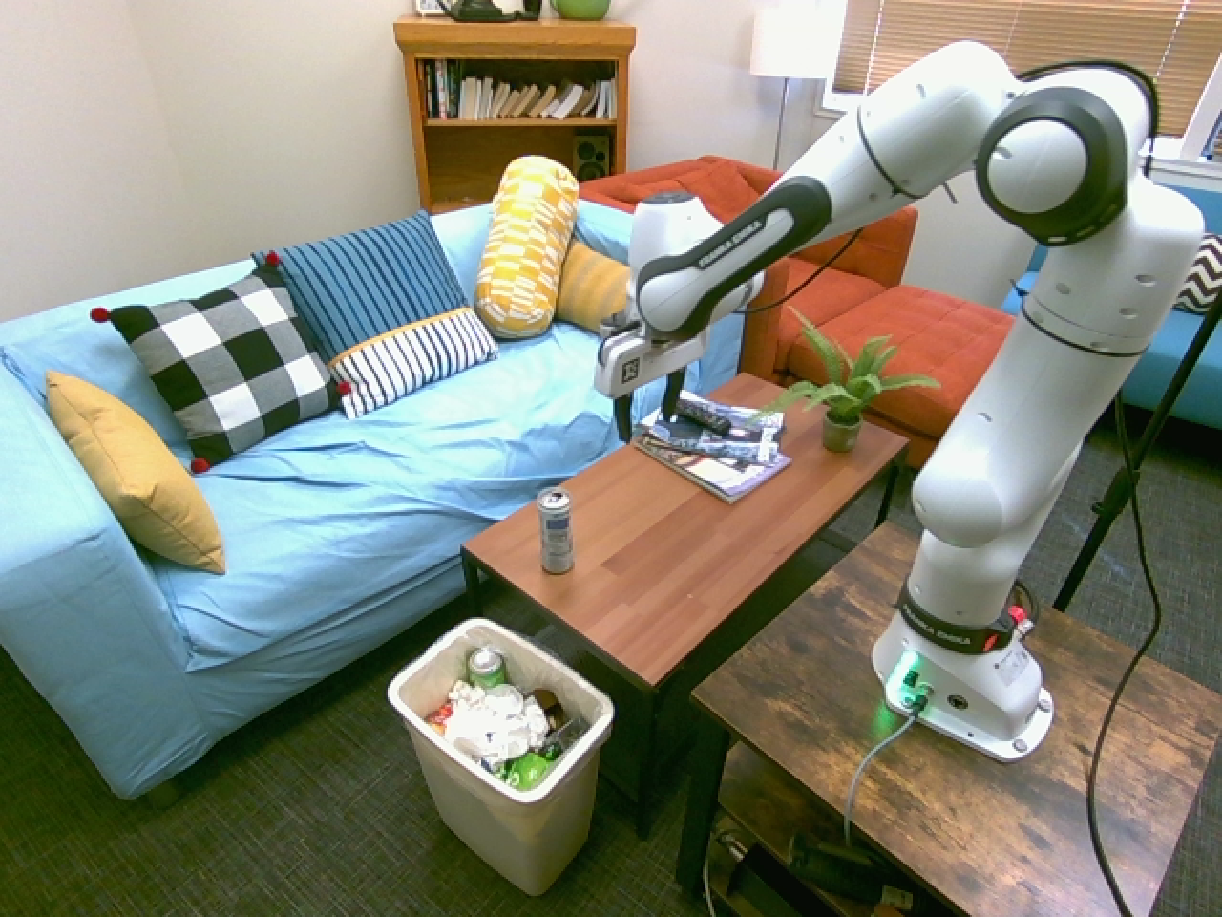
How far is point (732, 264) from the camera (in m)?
0.798
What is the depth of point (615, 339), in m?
0.994
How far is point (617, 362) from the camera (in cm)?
99.5
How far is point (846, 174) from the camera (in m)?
0.724
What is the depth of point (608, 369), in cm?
100.3
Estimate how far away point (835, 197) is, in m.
0.733
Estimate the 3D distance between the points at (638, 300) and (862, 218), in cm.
25.6
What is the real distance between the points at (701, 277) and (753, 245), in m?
0.069
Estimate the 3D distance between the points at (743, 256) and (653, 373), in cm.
29.8
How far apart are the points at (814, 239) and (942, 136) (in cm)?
14.4
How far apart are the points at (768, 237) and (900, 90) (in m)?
0.169
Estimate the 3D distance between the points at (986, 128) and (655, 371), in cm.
50.8
